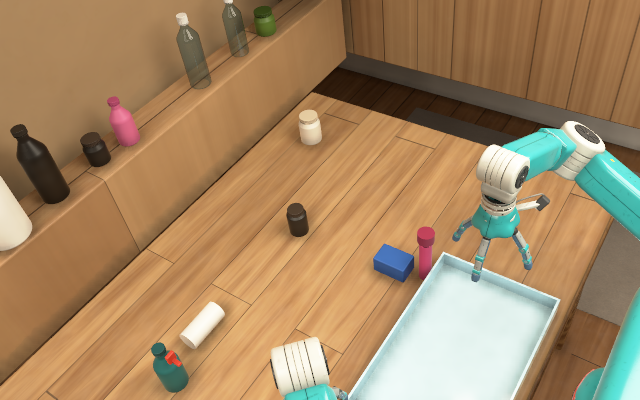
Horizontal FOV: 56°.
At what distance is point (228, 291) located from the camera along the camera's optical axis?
1.588m

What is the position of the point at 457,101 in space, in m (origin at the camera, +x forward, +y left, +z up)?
(3.267, -0.746, 0.534)

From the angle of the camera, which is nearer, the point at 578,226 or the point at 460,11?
the point at 578,226

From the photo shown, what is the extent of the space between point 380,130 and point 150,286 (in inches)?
34.67

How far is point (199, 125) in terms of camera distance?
1.812m

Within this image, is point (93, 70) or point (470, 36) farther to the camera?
point (470, 36)

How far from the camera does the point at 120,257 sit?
1.723 meters

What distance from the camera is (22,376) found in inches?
58.06

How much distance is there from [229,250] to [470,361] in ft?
2.342

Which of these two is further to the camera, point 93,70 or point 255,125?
point 255,125

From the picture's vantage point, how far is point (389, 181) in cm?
181.3

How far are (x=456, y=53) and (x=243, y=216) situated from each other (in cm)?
97.5

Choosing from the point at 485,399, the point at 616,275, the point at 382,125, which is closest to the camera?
the point at 485,399

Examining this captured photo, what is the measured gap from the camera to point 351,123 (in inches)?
79.90

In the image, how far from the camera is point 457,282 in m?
1.521

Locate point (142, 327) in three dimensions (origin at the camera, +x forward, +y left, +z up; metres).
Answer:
(1.538, 0.453, -0.326)

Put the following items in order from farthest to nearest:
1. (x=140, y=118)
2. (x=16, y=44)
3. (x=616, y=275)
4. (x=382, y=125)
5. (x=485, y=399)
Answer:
(x=616, y=275) → (x=382, y=125) → (x=140, y=118) → (x=16, y=44) → (x=485, y=399)

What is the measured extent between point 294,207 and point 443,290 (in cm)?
45.5

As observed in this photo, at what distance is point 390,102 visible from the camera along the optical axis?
3.327m

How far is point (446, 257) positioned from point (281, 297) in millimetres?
437

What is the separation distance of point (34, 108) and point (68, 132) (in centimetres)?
12.9

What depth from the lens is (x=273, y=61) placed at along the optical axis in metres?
2.010

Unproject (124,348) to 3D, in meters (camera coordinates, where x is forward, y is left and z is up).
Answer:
(1.499, 0.487, -0.370)
